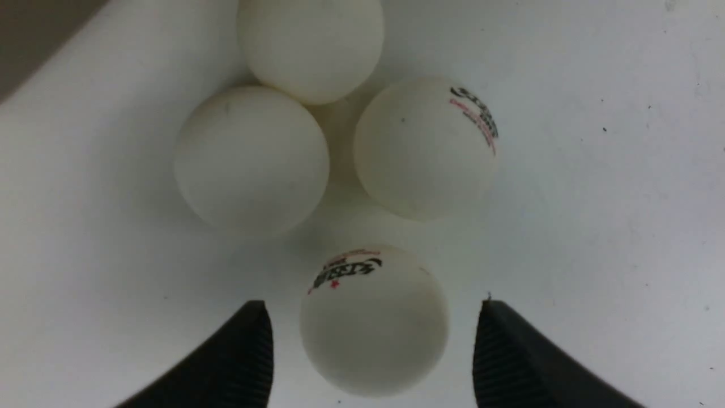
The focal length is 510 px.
the surface at (220, 132) distance to camera	5 inches
distance camera to the surface at (58, 144)	6 inches
nearer to lens (the surface at (461, 168) / the surface at (336, 119))	the surface at (461, 168)
range the surface at (605, 348) to the surface at (58, 144)	7 inches
the surface at (584, 142) depth	7 inches
the surface at (217, 21) z-depth	6 inches
